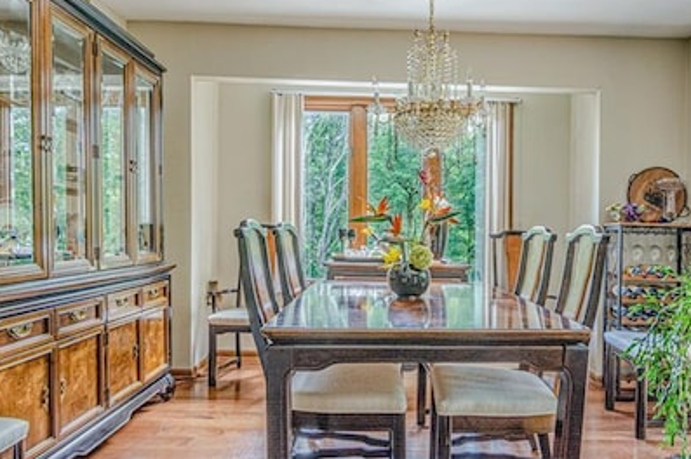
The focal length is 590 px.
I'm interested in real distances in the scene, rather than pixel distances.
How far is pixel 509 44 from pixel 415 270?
2.34 meters

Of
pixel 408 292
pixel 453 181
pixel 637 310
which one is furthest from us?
pixel 453 181

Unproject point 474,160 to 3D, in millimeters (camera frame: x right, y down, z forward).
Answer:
(1191, -630, 5345)

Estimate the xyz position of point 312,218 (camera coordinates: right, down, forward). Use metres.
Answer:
(-0.28, -0.10, 5.39)

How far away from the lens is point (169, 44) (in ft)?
14.6

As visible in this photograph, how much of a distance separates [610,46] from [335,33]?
6.78 ft

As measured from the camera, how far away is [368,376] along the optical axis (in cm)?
239

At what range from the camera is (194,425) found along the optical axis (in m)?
3.52

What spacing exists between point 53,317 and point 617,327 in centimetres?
336

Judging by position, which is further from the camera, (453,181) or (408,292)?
(453,181)

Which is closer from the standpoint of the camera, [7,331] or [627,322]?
[7,331]

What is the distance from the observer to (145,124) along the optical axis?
12.8 feet

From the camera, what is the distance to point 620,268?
3.87 m

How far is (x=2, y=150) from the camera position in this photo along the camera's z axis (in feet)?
8.20

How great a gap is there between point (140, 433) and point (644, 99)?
161 inches

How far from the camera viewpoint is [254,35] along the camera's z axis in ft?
14.5

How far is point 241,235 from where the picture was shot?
241 centimetres

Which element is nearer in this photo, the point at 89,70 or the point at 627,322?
the point at 89,70

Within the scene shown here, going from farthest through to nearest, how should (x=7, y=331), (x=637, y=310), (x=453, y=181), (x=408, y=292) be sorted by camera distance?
(x=453, y=181) → (x=637, y=310) → (x=408, y=292) → (x=7, y=331)

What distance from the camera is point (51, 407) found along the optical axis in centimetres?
265

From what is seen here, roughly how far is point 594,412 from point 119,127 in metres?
3.33

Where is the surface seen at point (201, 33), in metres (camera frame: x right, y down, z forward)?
(-1.03, -1.42, 4.44)

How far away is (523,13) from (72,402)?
11.4ft
